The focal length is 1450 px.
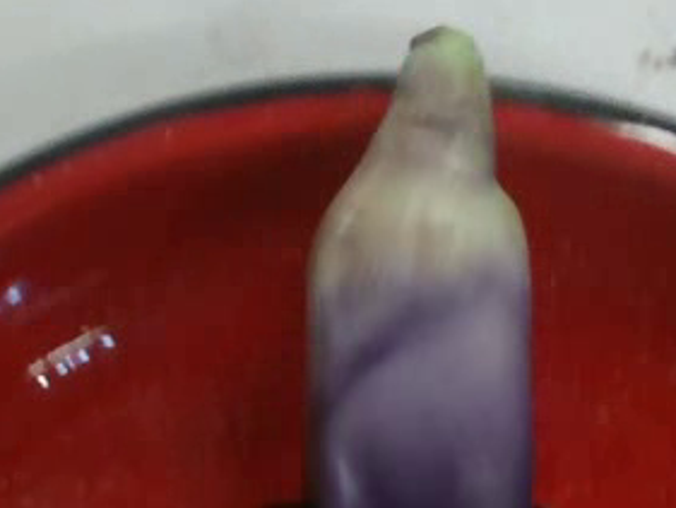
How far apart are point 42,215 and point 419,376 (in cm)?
8.6

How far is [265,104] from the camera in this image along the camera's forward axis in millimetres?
232

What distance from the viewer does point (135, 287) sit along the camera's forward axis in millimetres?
244

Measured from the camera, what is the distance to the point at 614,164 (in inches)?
8.99

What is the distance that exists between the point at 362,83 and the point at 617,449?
0.07 meters

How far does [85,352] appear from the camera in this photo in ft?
0.81

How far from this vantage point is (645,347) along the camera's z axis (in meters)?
0.25

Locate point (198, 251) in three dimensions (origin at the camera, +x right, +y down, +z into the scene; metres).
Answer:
(-0.023, 0.000, 0.242)

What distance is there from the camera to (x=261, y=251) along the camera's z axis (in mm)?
243

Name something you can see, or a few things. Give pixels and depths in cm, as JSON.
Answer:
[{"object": "eggplant", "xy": [429, 398], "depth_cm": 16.9}]

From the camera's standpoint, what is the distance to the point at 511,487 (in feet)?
0.56

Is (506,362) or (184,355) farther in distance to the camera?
(184,355)

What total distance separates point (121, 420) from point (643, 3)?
0.366 feet

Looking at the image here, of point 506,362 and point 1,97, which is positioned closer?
point 506,362

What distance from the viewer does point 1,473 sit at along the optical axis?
0.813 ft

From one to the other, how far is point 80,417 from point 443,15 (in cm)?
9.2

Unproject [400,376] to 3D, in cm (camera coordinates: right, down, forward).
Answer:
(0.7, 1.4, 16.9)
